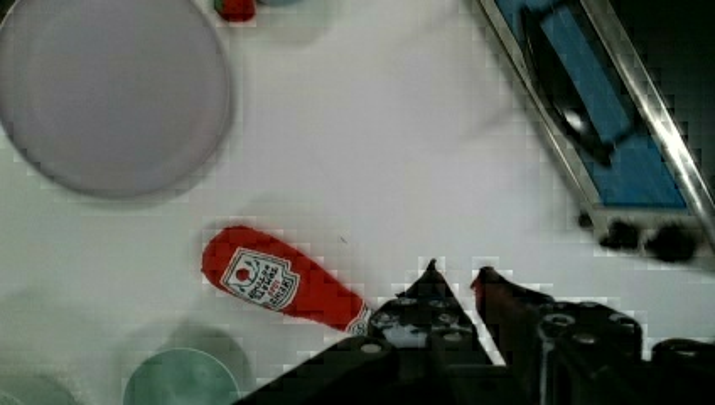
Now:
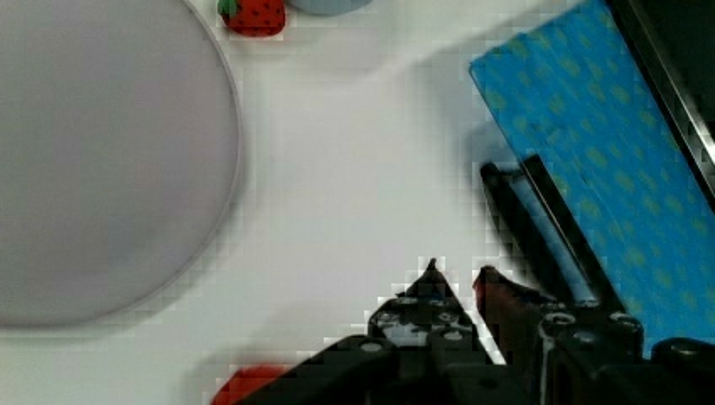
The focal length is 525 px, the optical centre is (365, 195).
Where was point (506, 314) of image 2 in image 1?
on the gripper
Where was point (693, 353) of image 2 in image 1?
on the gripper
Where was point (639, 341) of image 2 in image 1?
on the gripper
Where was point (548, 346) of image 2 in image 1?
on the gripper
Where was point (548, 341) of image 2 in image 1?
on the gripper
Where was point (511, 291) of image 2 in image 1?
on the gripper
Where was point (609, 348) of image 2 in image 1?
on the gripper
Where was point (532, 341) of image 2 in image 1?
on the gripper
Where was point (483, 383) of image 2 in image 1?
on the gripper
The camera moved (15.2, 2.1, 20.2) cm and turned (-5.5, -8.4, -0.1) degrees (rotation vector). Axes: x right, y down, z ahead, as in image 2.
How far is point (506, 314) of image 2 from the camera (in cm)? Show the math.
In image 1: it moves with the camera, so can't triangulate
Estimated depth ~ 15.4 cm
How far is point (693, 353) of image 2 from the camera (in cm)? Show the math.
In image 1: it moves with the camera, so can't triangulate
Estimated depth ~ 10.8 cm
